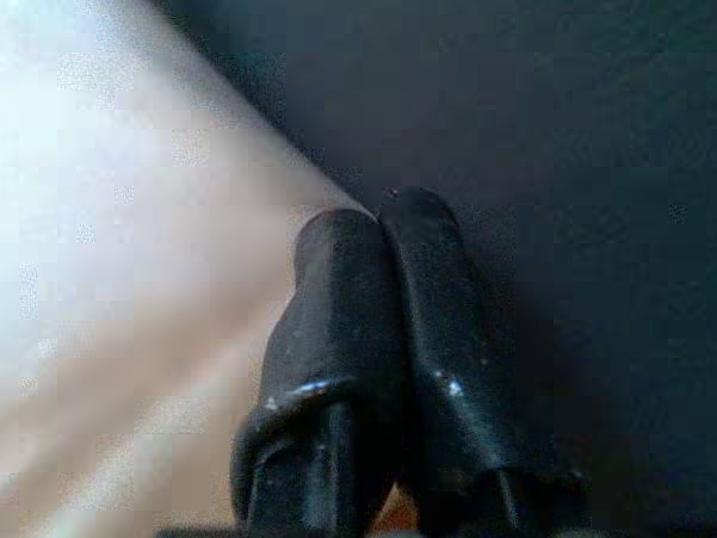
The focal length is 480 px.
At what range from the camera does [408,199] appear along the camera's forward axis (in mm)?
83

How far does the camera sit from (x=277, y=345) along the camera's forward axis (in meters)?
0.06

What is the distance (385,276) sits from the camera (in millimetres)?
65

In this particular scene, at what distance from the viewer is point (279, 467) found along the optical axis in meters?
0.06

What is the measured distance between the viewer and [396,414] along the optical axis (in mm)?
55

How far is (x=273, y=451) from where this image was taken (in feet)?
0.19

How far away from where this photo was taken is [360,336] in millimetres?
55

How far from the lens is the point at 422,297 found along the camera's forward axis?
6.1 centimetres
